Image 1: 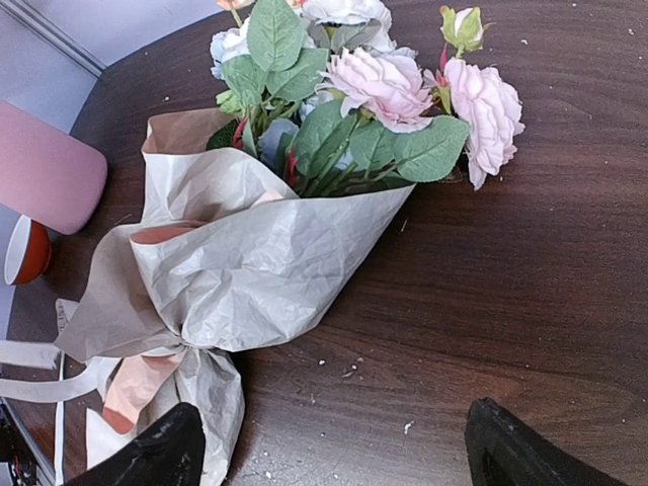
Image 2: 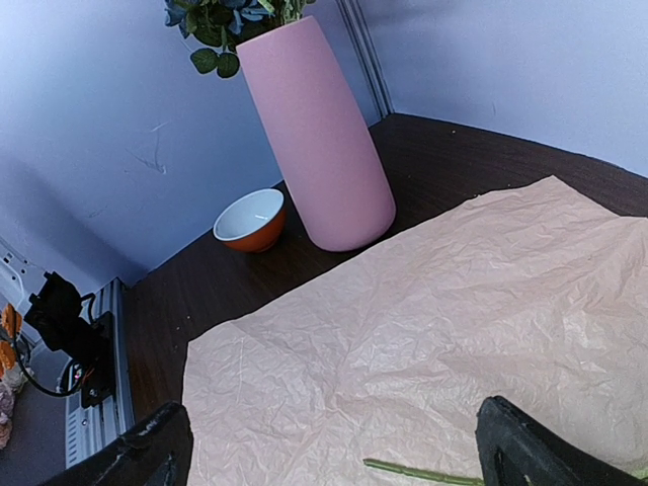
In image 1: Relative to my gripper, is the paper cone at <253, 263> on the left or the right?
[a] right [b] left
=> [b]
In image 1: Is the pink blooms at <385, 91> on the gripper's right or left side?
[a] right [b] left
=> [a]
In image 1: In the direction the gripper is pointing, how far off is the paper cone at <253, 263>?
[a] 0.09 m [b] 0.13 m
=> [a]
